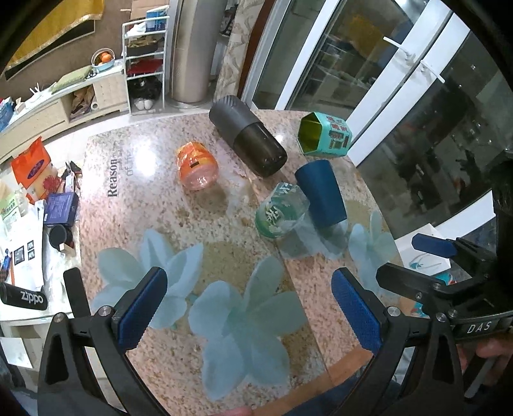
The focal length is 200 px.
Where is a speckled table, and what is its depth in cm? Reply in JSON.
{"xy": [199, 230], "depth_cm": 27.8}
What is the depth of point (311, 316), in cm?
26.4
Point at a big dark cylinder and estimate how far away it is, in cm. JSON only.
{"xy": [248, 139], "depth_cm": 30.8}
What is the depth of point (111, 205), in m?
0.252
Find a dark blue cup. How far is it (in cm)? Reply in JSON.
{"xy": [321, 192], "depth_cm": 30.5}
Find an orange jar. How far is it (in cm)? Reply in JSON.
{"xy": [197, 165], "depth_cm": 25.5}
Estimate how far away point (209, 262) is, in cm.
26.3
